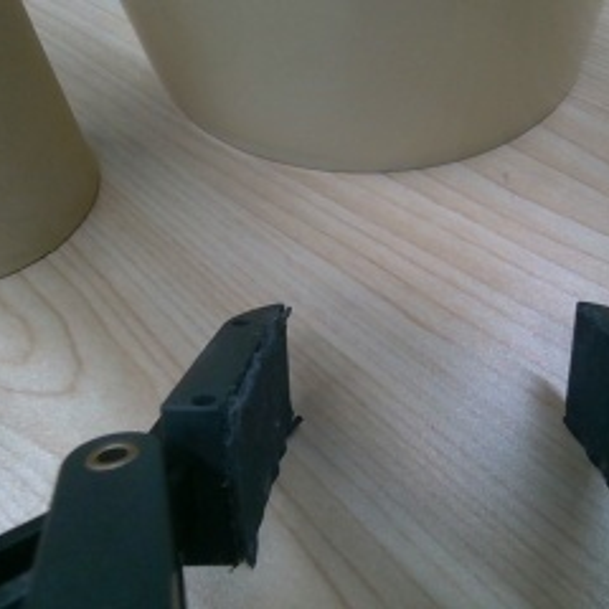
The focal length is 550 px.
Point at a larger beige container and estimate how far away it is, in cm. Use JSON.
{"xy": [361, 85], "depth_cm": 12.1}
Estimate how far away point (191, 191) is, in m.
0.139
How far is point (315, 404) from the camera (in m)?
0.109
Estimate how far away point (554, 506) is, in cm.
10.0
